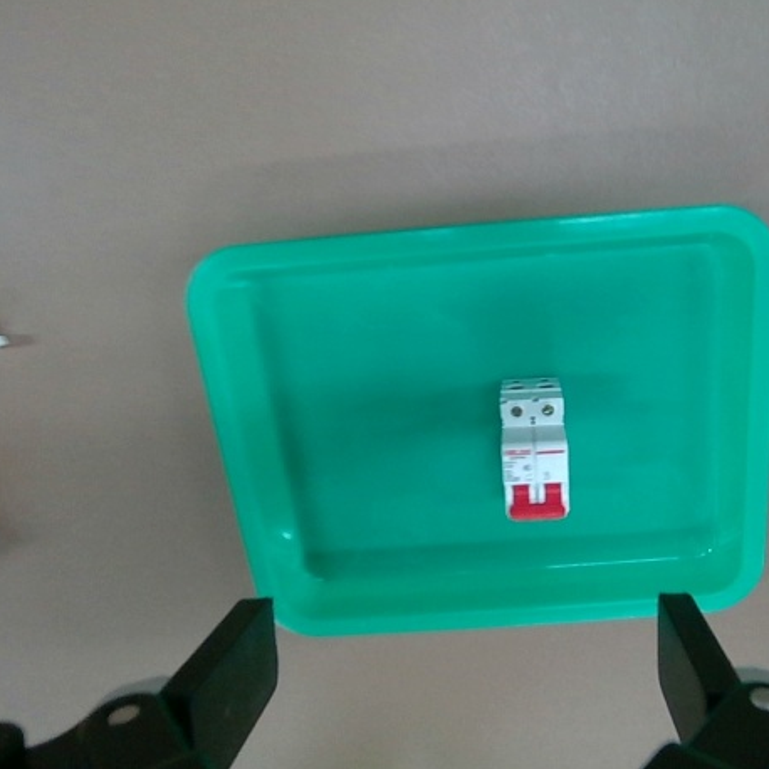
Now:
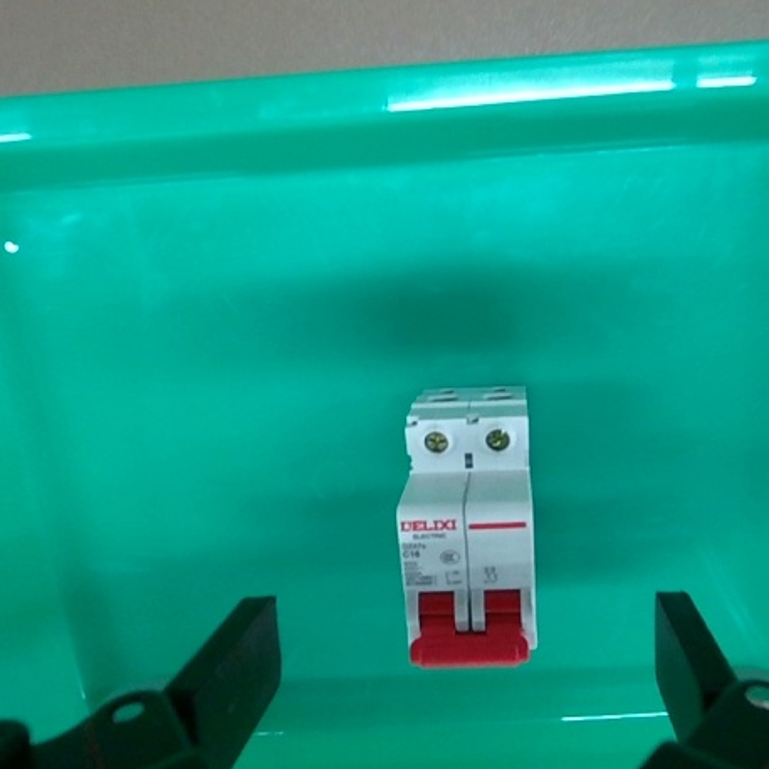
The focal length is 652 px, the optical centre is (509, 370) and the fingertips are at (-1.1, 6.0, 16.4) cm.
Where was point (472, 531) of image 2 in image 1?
[538, 455]
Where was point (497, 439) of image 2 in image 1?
[547, 409]
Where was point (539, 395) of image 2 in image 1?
[566, 382]
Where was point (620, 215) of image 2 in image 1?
[610, 285]
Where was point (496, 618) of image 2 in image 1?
[549, 496]
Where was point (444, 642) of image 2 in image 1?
[524, 508]
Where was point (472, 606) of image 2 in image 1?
[538, 491]
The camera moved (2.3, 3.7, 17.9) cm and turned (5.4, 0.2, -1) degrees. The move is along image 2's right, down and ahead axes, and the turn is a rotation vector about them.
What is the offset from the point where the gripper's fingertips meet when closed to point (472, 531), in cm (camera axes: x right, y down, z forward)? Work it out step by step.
Same point in image 1: (538, 455)
Lens distortion: small
Corrected for the turn = (538, 455) rotated by (-5.4, -0.2, 1) degrees = (534, 519)
Disparity in x = 534 - 472 = 62 px
Pixels from centre = 534 - 509 = 25 px
Depth = (focal length * move right - pixels from centre * move ahead) / disparity = (652 * 2.3 - 25 * 17.9) / 62 = (1499.6 - 447.5) / 62 = 1052.1 / 62 = 17.0 cm
Right of the camera = (x - centre x) * depth / focal length = (472 - 509) * 17.0 / 652 = -1.0 cm
Down from the camera = (y - centre y) * depth / focal length = (531 - 370) * 17.0 / 652 = 4.2 cm
From the fingertips = (right, down, depth) - fingertips = (-1.0, 4.2, 17.0) - (-1.1, 6.0, 16.4) = (0.1, -1.8, 0.6) cm
If I closed now, would that point be between the fingertips? maybe
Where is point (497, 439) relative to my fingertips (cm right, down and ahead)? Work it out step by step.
Same point in image 1: (547, 409)
Lens distortion: small
Corrected for the turn = (547, 409) rotated by (-5.4, -0.2, 1) degrees = (544, 472)
Disparity in x = 544 - 497 = 47 px
Pixels from centre = 544 - 509 = 35 px
Depth = (focal length * move right - pixels from centre * move ahead) / disparity = (652 * 2.3 - 35 * 17.9) / 47 = (1499.6 - 626.5) / 47 = 873.1 / 47 = 18.6 cm
Right of the camera = (x - centre x) * depth / focal length = (497 - 509) * 18.6 / 652 = -0.3 cm
Down from the camera = (y - centre y) * depth / focal length = (439 - 370) * 18.6 / 652 = 2.0 cm
From the fingertips = (right, down, depth) - fingertips = (-0.3, 2.0, 18.6) - (-1.1, 6.0, 16.4) = (0.8, -4.0, 2.2) cm
If I closed now, would that point be between the fingertips? no
